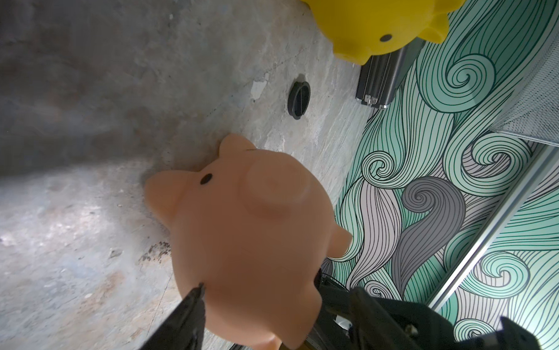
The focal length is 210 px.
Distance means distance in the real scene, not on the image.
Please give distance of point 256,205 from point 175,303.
15.0cm.

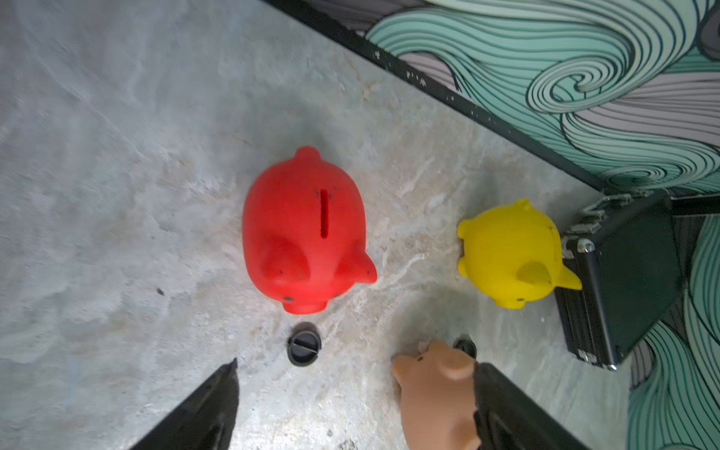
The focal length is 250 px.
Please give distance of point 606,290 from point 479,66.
36.9cm.

